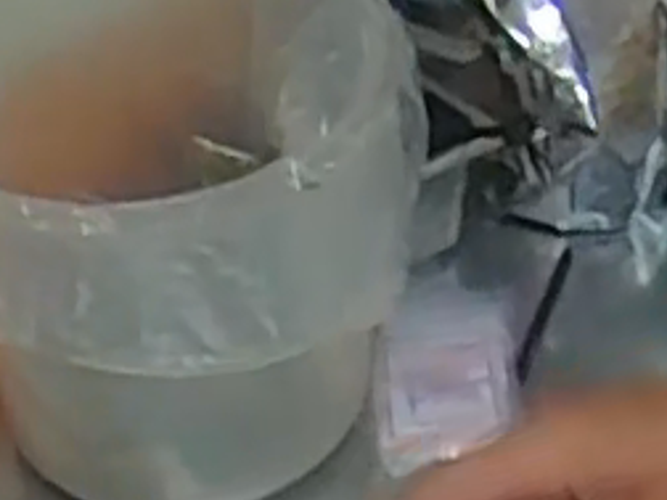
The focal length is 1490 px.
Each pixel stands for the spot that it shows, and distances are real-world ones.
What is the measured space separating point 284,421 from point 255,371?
54 millimetres

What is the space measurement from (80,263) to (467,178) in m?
0.340

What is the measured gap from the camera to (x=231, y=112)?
931 mm

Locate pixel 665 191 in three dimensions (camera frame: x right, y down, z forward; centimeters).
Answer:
(22.6, -4.0, 103.5)

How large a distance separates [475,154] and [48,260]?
0.350m

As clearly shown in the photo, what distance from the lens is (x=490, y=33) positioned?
95.2 cm

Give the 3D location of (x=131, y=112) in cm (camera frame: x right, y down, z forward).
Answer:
(-12.5, -8.5, 90.8)

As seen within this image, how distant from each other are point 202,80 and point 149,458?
23.8cm

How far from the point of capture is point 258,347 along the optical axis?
767 mm

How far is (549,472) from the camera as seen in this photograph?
47.7 centimetres

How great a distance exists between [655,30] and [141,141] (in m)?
0.342

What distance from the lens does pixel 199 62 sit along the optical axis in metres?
0.883

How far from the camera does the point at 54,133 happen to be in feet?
2.992

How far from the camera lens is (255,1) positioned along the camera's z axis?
82.7cm

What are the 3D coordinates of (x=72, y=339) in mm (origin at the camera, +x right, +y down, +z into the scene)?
(-127, 44, 720)

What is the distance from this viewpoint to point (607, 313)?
3.457 ft

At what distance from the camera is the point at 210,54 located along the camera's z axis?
0.880m

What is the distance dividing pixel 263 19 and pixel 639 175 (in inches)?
12.46
